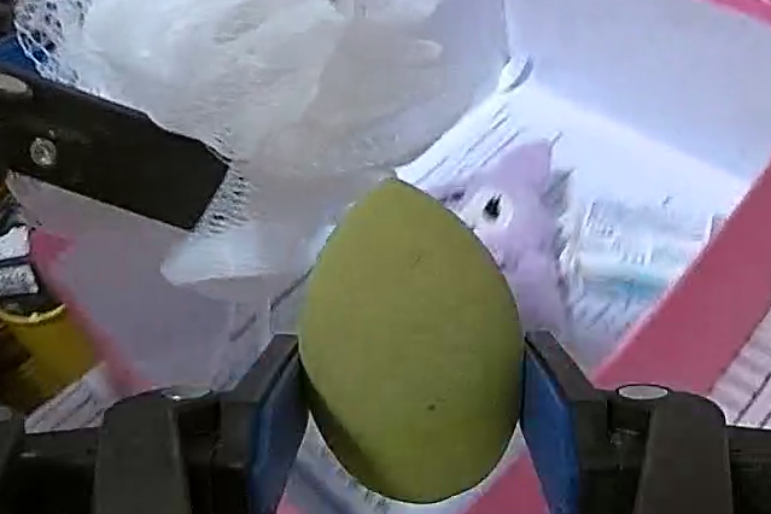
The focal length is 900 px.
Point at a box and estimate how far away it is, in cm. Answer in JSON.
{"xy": [679, 88], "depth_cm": 43.0}
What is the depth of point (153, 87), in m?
0.155
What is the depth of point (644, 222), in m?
0.407
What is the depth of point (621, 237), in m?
0.400
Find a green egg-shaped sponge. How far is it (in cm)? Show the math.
Pixel: (412, 333)
Opposite edges: (411, 186), (411, 502)
Size in the image = 502 - 186 = 316 px
Actual size ≈ 4.8 cm
Depth = focal length × actual size / size in the image = 900 × 4.8 / 316 = 13.7 cm
